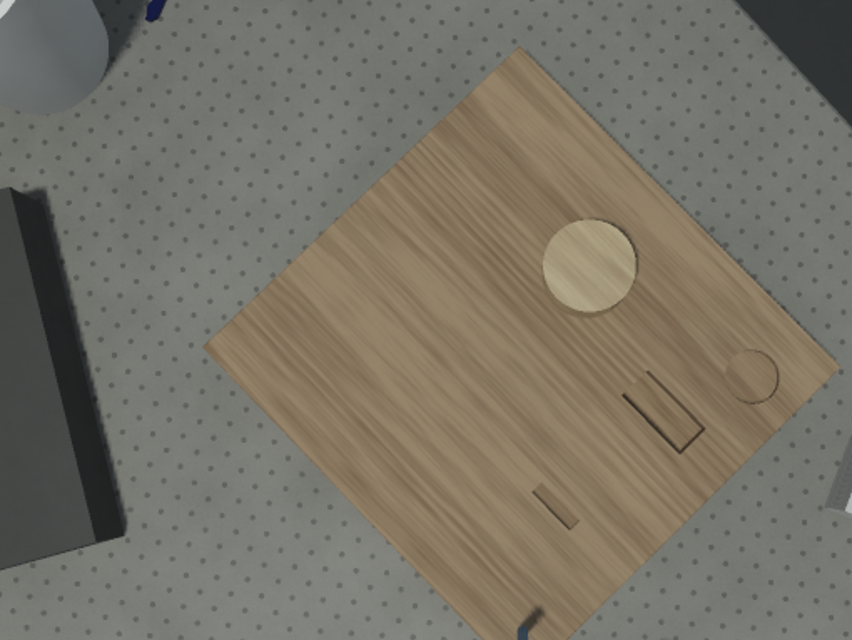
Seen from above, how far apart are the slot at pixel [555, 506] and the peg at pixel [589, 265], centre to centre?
9cm.
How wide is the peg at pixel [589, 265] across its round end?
4cm.
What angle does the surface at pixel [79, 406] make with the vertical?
0 deg.
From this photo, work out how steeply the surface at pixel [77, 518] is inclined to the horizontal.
0 deg.
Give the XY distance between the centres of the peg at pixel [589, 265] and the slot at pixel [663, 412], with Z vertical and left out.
6cm.
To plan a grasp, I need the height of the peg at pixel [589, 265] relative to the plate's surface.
2cm.
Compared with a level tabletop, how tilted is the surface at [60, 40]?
83 deg.
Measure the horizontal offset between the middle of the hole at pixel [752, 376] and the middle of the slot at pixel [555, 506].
9cm.
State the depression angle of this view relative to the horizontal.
82 deg.
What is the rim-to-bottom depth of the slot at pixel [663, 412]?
1cm.
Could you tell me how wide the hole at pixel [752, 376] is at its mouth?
2cm.
